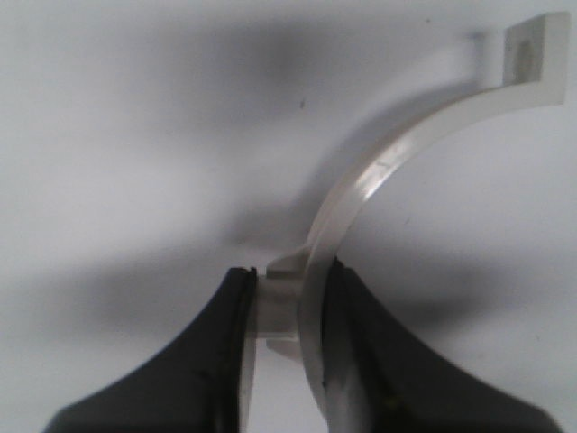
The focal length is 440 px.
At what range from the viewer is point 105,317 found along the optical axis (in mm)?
140

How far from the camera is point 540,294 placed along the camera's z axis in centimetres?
15.6

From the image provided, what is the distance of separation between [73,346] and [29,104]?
75mm

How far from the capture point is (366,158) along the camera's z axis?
0.12 m

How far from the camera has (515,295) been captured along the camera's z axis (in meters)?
0.16

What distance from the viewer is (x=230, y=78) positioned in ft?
0.43

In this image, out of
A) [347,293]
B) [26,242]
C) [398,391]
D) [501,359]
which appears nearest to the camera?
[398,391]

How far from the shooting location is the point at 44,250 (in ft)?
0.44

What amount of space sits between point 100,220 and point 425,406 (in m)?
0.11

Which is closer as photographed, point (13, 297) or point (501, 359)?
point (13, 297)

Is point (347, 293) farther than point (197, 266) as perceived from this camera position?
No

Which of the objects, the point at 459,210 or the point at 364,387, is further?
the point at 459,210

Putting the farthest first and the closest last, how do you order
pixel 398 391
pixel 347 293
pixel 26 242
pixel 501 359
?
pixel 501 359
pixel 26 242
pixel 347 293
pixel 398 391

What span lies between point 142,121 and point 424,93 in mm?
86

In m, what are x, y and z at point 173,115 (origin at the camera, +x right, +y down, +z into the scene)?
(-0.034, -0.024, 0.132)

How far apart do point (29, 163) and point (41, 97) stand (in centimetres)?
1.9

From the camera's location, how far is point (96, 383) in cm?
14.4

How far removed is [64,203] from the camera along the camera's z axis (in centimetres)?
13.2

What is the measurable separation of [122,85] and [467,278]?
0.13 m

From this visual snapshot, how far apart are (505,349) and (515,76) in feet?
0.31

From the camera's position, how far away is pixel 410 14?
0.440 ft

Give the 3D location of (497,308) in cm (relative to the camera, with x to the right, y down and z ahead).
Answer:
(7.3, 3.9, 15.6)

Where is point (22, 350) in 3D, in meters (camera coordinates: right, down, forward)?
(-0.083, 0.048, 0.139)
